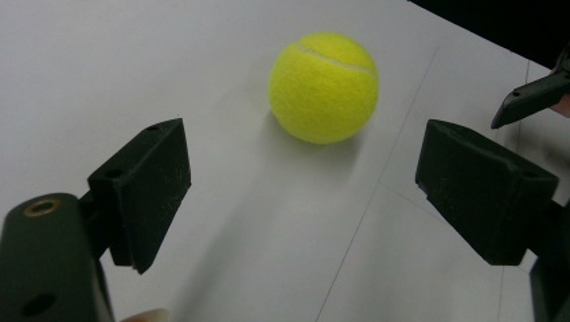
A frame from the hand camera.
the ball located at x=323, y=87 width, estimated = 62 mm.
